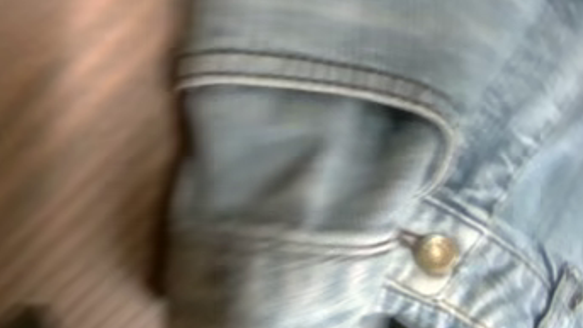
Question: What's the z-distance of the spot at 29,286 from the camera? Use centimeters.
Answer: 18.5 cm

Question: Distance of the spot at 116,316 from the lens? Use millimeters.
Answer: 202 mm

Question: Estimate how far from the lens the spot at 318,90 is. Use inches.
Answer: 8.5 in

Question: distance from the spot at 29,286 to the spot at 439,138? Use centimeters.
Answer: 17.2 cm

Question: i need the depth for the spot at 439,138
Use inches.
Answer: 9.6 in

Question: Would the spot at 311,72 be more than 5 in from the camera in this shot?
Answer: yep

